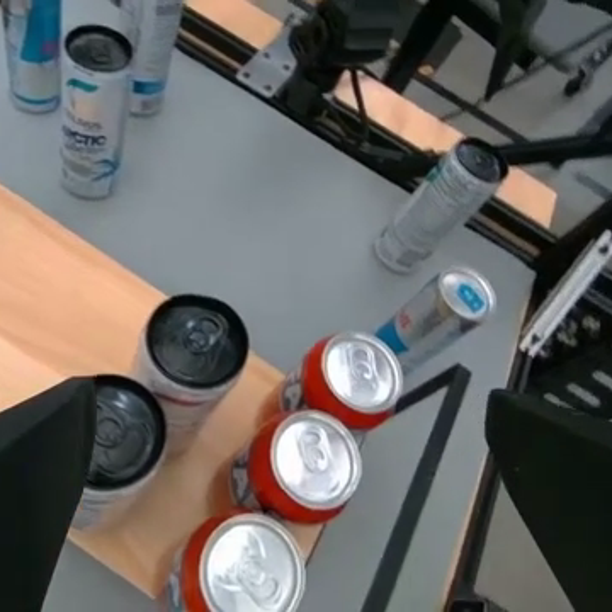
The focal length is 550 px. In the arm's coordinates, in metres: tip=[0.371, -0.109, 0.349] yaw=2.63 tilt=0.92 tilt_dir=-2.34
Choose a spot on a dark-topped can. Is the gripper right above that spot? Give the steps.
Dark-topped can: pixel (192, 347)
Where the gripper would land: (106, 563)
Offset right in the image ≈ 0.014 m
Offset up in the image ≈ 0.085 m
Image right, in the arm's axes = (cos(yaw), sin(yaw)) = (cos(2.63), sin(2.63)) = (-0.872, 0.490)
Image up, in the arm's axes = (-sin(yaw), cos(yaw)) = (-0.490, -0.872)
Move = offset right × image right + offset up × image up = 0.014 × (-0.872, 0.490) + 0.085 × (-0.490, -0.872) = (-0.054, -0.067) m
New position = tip + move = (0.371, -0.109) + (-0.054, -0.067) = (0.317, -0.176) m
Distance to move = √((-0.054)² + (-0.067)²) = 0.086 m
Lined up (within 0.02 m)? 0.086 ≥ 0.02, so no
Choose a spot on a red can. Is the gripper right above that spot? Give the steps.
Red can: pixel (294, 475)
Where the gripper would land: (106, 563)
Offset right in the image ≈ 0.079 m
Offset up in the image ≈ 0.034 m
Image right, in the arm's axes = (cos(yaw), sin(yaw)) = (cos(2.63), sin(2.63)) = (-0.872, 0.490)
Image up, in the arm's axes = (-sin(yaw), cos(yaw)) = (-0.490, -0.872)
Move = offset right × image right + offset up × image up = 0.079 × (-0.872, 0.490) + 0.034 × (-0.490, -0.872) = (-0.086, 0.009) m
New position = tip + move = (0.371, -0.109) + (-0.086, 0.009) = (0.285, -0.100) m
Distance to move = √((-0.086)² + 0.009²) = 0.086 m
Lined up (within 0.02 m)? 0.086 ≥ 0.02, so no
